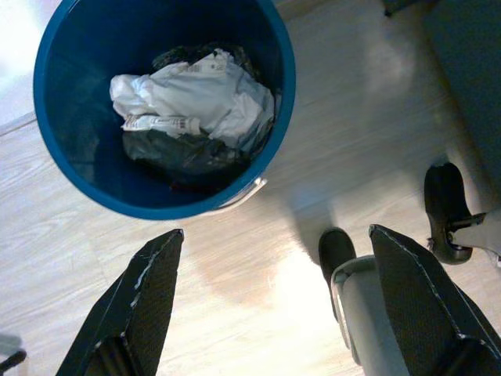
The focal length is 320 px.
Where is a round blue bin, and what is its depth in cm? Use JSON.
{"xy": [72, 177], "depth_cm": 36.8}
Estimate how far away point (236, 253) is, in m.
0.65
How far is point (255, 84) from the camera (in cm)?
49.5
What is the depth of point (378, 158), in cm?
62.2
